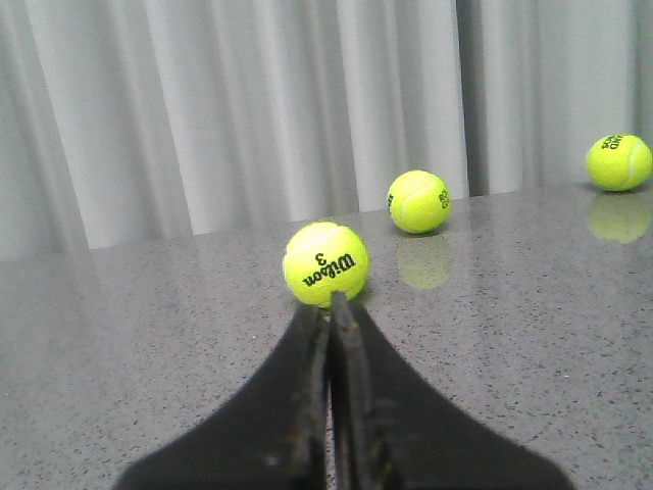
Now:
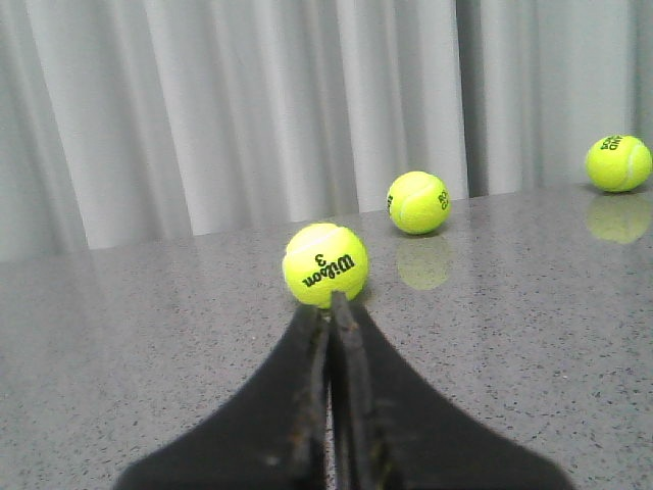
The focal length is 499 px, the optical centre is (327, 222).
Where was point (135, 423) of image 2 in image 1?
[135, 422]
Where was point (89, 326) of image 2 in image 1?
[89, 325]
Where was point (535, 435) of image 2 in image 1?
[536, 435]
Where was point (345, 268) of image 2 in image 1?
[345, 268]
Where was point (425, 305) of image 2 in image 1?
[426, 305]
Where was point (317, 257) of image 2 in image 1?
[318, 256]
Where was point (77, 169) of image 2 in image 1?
[76, 169]
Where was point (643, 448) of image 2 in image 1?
[645, 448]
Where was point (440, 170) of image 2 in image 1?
[440, 170]
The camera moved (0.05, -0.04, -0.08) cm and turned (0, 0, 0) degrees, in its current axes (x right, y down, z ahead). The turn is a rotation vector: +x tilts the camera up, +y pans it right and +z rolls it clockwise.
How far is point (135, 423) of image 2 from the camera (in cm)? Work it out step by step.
Same point in image 1: (135, 422)
Lens distortion: small
With the camera's turn undone = (135, 422) rotated by (0, 0, 0) degrees = (135, 422)
Shift in y = 422 - 423 = -1 px, too small to triangulate
Depth by eye ≈ 29.3 cm
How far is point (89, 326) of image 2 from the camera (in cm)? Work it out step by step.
Same point in image 1: (89, 325)
Lens distortion: small
With the camera's turn undone = (89, 325) rotated by (0, 0, 0) degrees = (89, 325)
Shift in y = 325 - 326 = -1 px, too small to triangulate
Depth by eye ≈ 43.9 cm
